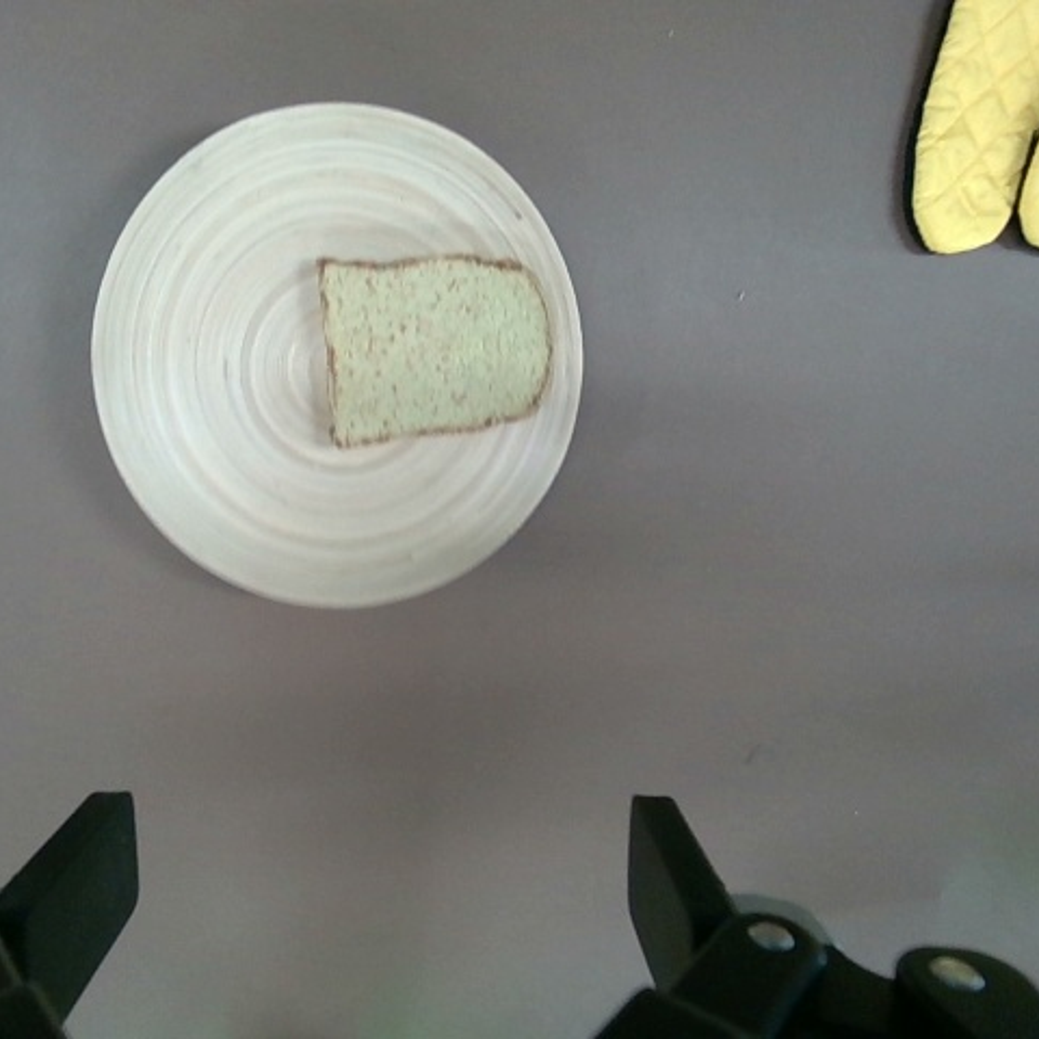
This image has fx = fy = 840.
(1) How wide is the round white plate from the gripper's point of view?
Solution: 29.8 centimetres
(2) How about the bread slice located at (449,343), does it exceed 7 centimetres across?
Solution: yes
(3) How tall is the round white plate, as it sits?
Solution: 4.1 centimetres
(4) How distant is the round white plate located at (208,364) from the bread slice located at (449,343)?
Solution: 15.0 centimetres
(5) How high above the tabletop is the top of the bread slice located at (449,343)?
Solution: 4.7 centimetres
